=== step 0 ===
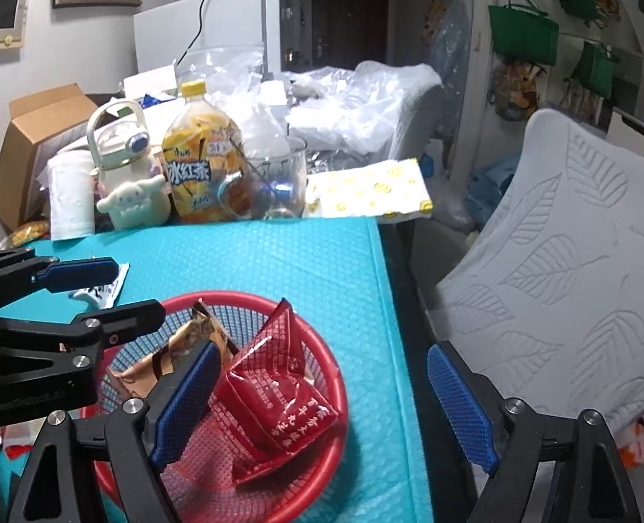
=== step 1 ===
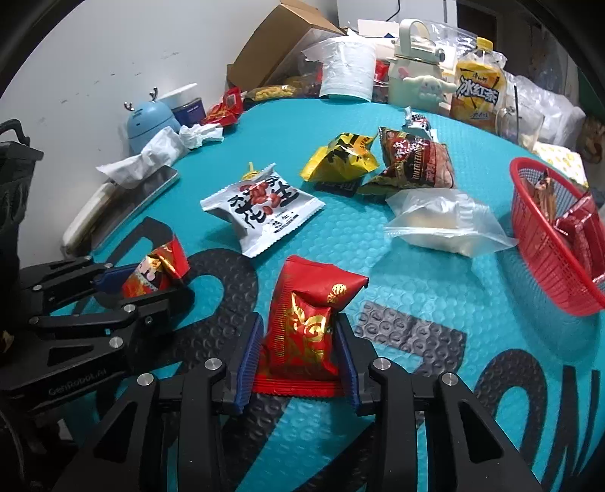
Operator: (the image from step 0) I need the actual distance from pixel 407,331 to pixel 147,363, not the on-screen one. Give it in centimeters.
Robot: I get 21.6 cm.
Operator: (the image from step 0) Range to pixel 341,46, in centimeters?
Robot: It's about 293.2 cm away.
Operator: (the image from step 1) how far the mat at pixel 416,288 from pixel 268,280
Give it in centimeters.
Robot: ~9.6 cm
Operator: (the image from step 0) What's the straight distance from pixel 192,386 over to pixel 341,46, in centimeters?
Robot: My estimate is 387.1 cm.
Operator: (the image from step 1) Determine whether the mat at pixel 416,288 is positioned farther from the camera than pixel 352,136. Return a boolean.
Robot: False
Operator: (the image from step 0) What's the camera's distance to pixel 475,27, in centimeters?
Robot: Somewhere near 115.5 cm.
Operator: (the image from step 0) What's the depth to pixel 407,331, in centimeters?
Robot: About 25.9 cm from the camera.
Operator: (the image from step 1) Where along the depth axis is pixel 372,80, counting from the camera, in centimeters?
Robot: About 29.3 cm from the camera.
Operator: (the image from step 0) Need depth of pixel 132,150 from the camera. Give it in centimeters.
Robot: It's 30.3 cm away.
